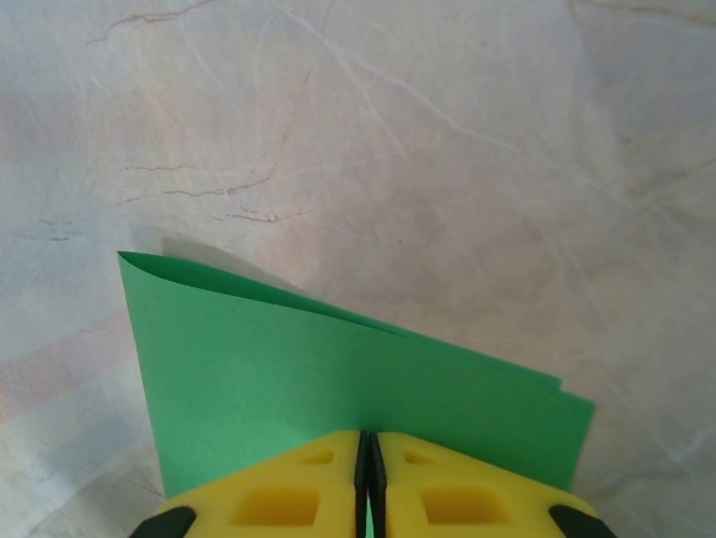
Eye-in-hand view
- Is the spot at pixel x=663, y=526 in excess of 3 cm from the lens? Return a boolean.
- True
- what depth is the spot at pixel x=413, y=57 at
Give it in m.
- That's 0.065 m.
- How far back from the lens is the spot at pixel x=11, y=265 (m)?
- 0.150 m.
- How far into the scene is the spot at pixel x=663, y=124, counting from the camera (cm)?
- Close to 5.3 cm.
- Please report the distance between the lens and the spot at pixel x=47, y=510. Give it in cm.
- Roughly 20.9 cm.
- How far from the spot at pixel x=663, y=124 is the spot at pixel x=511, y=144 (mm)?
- It's about 17 mm.
